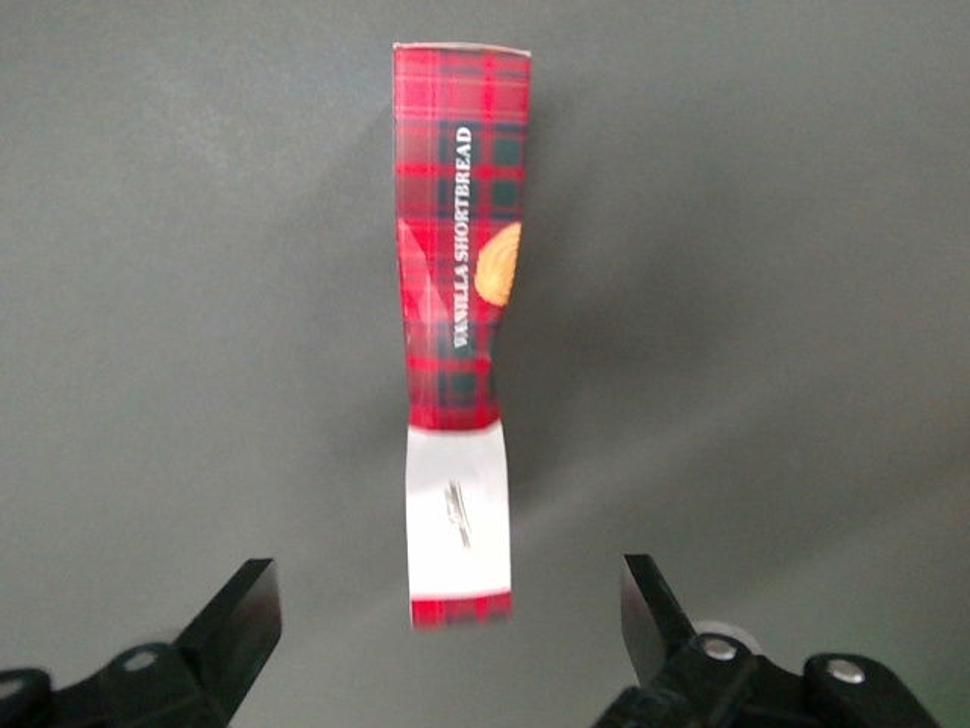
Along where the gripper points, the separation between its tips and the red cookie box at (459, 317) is 4.7 centimeters.
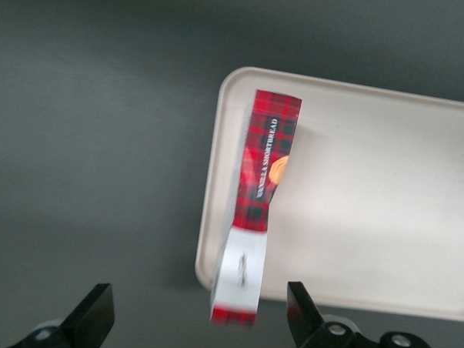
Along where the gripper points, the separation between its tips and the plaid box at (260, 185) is 10.1 centimeters.
